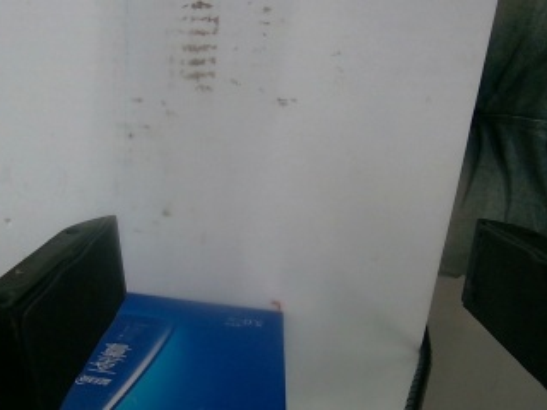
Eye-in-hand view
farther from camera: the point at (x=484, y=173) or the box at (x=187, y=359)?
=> It's the point at (x=484, y=173).
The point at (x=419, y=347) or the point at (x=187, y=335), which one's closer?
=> The point at (x=187, y=335), I think.
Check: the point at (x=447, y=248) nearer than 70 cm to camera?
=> yes
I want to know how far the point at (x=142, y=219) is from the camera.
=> The camera is 34.0 cm from the point at (x=142, y=219).
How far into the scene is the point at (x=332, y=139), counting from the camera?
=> I'd say 32.6 cm.
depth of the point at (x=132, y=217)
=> The camera is 34.0 cm from the point at (x=132, y=217).
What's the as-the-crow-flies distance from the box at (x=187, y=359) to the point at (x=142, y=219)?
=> I'd say 13.6 cm.
